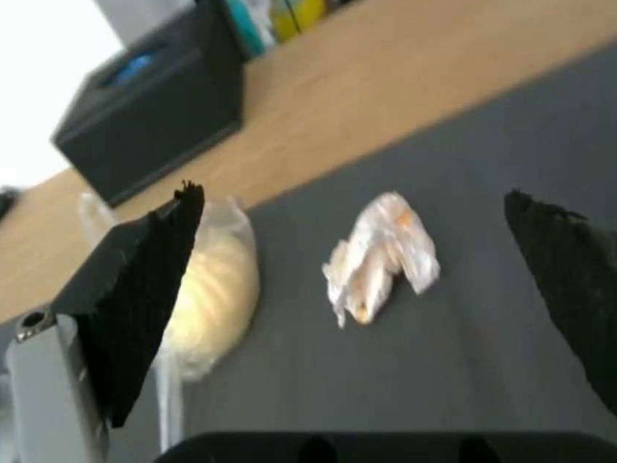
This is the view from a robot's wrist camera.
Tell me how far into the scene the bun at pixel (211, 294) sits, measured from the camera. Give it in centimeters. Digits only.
25.2
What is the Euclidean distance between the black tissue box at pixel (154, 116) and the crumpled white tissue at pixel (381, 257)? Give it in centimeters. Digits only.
31.1
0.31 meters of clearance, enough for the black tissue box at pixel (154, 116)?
Yes.
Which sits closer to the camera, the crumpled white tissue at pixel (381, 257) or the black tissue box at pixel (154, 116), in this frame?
crumpled white tissue
